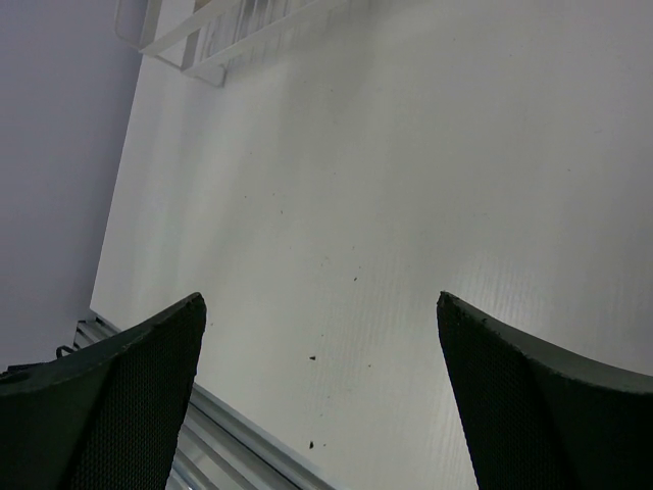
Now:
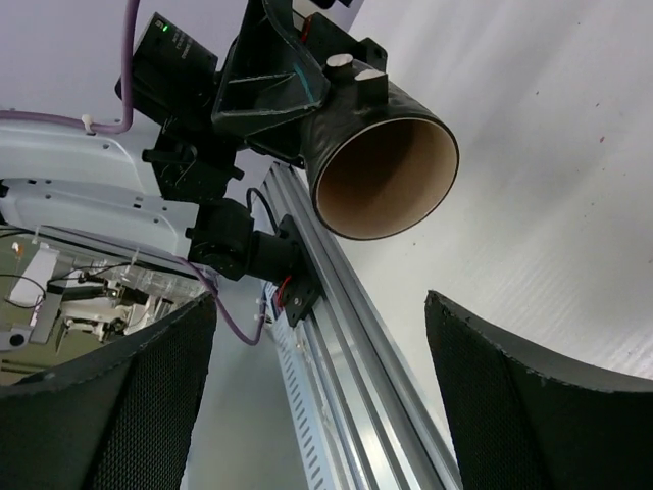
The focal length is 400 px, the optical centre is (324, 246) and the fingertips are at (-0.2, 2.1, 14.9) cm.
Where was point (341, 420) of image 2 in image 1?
[199, 486]
